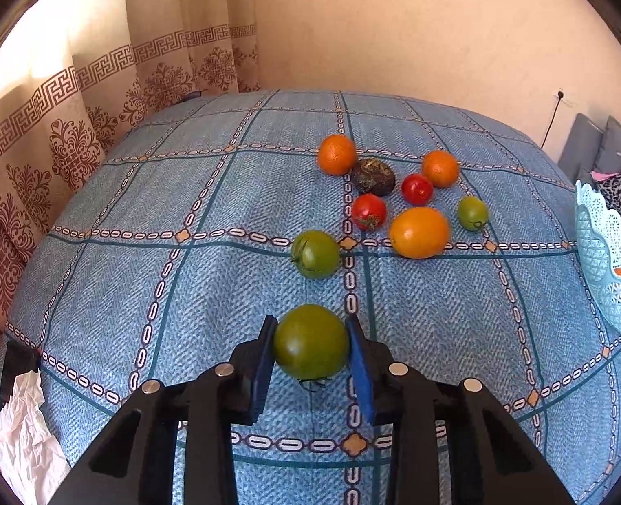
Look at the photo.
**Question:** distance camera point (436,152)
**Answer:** about 209 millimeters

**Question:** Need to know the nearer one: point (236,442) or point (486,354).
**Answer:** point (236,442)

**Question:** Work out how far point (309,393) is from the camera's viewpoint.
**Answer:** about 115 millimeters

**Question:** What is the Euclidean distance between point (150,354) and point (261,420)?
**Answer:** about 77 millimeters

